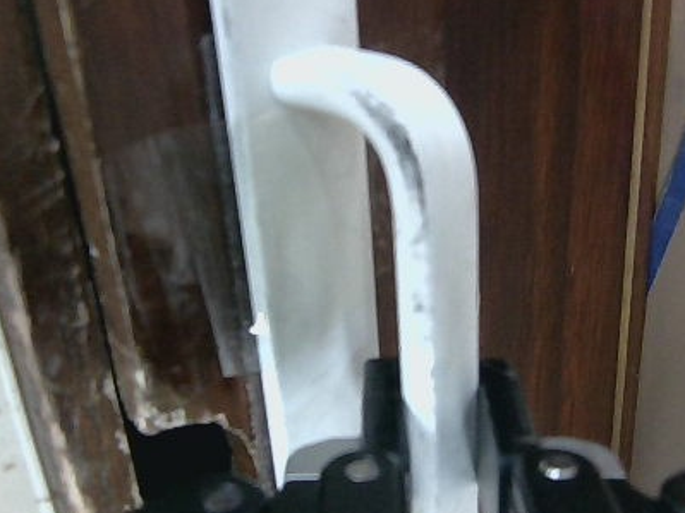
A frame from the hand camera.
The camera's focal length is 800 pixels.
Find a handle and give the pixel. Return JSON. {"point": [421, 210]}
